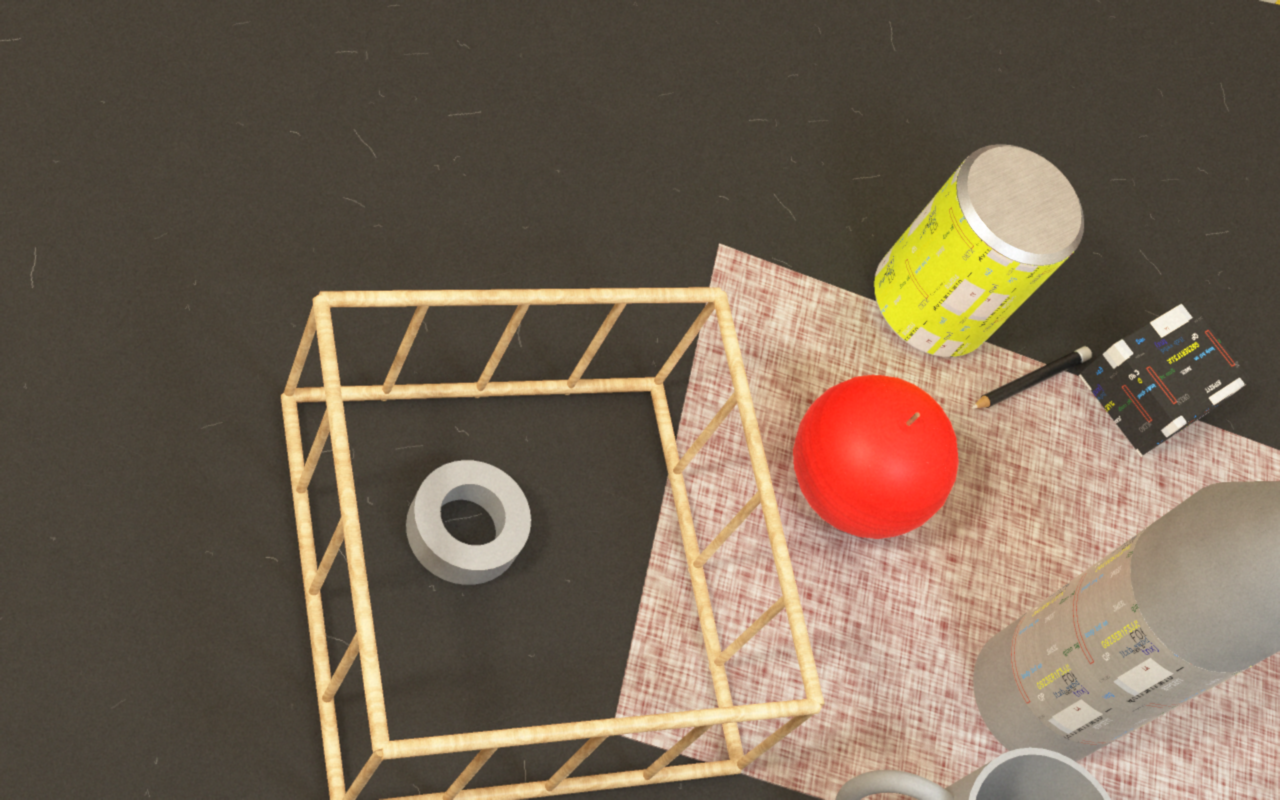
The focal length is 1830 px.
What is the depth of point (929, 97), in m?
1.116
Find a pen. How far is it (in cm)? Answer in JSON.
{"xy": [1033, 378], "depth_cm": 103.0}
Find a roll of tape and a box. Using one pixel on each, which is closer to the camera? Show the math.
Roll of tape: pixel (450, 550), depth ~ 85.7 cm
Box: pixel (1164, 377), depth ~ 101.9 cm
Compare the depths: 85.7 < 101.9
Closer: roll of tape
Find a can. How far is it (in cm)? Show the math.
Pixel: (978, 250)
Edges: (894, 331), (1056, 168)
Span in pixels = sqrt((1056 - 894)**2 + (331 - 168)**2) = 230 px
True span ~ 12.5 cm
Depth = focal length * true span / span in pixels = 1830 * 12.5 / 230 = 99.5 cm
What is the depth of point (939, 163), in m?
1.094
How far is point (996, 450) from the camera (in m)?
1.009
